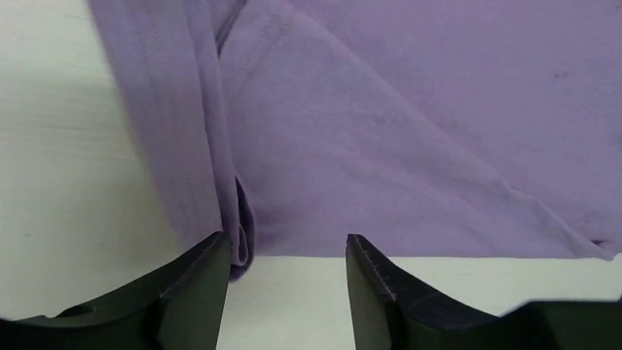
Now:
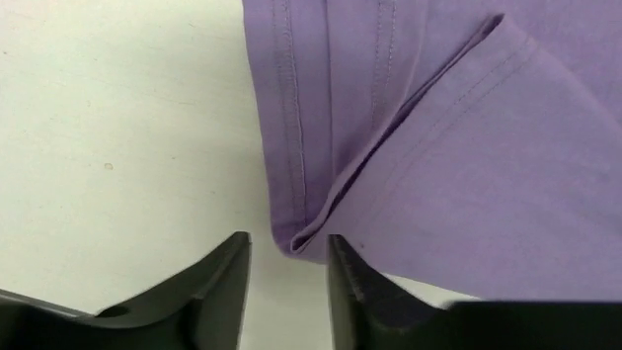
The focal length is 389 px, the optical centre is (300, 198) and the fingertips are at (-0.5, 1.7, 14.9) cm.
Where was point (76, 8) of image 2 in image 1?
out of view
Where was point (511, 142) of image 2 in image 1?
[299, 102]
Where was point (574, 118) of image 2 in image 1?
[343, 72]
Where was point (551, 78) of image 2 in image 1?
[314, 37]
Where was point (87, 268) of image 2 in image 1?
out of view
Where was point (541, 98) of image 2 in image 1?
[311, 56]
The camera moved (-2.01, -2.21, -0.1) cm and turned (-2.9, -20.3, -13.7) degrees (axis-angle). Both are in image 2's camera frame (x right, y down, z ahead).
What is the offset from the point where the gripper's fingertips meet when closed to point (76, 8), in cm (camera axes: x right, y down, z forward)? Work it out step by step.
Match in image 1: out of view, so can't triangulate
Estimated depth ≈ 17.6 cm
Right of the camera ≈ -10.3 cm
Down from the camera ≈ -8.7 cm
Offset = (right, down, depth) − fingertips = (-10.3, -8.7, 17.6) − (-0.5, 1.7, 14.9) = (-9.8, -10.4, 2.7) cm
If I closed now, would that point be between the fingertips? no
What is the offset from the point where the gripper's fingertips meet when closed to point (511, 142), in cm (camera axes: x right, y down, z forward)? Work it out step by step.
Match in image 1: (299, 102)
Lens distortion: small
Corrected for the turn = (299, 102) rotated by (2.9, 20.3, 13.7) degrees = (471, 93)
Parallax in y = 93 − 142 = -49 px
Pixels from centre = 93 − 198 = -105 px
Depth = (focal length × move down − pixels from centre × move ahead) ÷ parallax = (389 × (-2.21) − (-105) × (-0.1)) ÷ (-49) = (-859.69 − 10.5) ÷ (-49) = -870.19 ÷ (-49) = 17.8 cm
Right of the camera = (x − centre x) × depth ÷ focal length = (511 − 300) × 17.8 ÷ 389 = 9.7 cm
Down from the camera = (y − centre y) × depth ÷ focal length = (142 − 198) × 17.8 ÷ 389 = -2.6 cm
Offset = (right, down, depth) − fingertips = (9.7, -2.6, 17.8) − (-0.5, 1.7, 14.9) = (10.2, -4.3, 2.9) cm
If I closed now, would that point be between the fingertips? no
